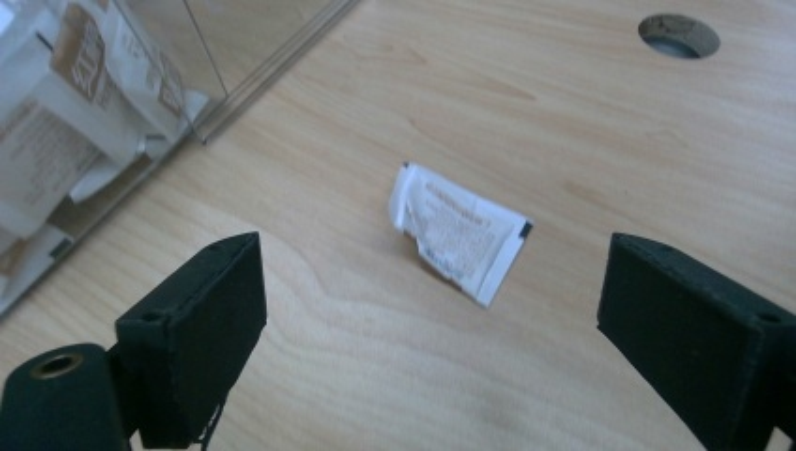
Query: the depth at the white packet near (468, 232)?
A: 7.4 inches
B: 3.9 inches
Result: A
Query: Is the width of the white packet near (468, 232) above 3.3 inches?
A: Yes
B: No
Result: B
